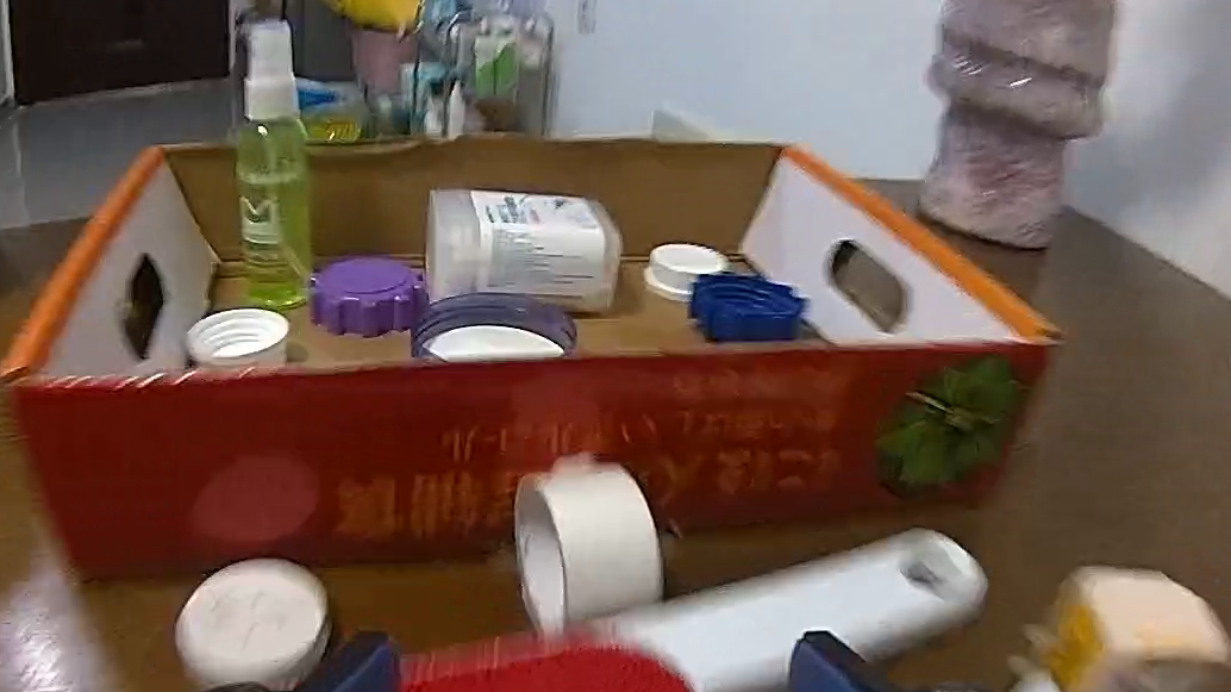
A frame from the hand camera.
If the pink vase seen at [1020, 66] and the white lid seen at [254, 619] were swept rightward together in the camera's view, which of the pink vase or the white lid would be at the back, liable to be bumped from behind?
the white lid
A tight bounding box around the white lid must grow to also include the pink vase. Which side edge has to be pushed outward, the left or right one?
right
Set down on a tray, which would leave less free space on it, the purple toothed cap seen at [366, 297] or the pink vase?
the pink vase
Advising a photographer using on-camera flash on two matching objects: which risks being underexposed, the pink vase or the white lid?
the pink vase
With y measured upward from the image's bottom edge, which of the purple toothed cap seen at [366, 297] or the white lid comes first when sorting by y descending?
the purple toothed cap
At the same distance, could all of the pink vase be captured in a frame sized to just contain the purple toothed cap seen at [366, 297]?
no
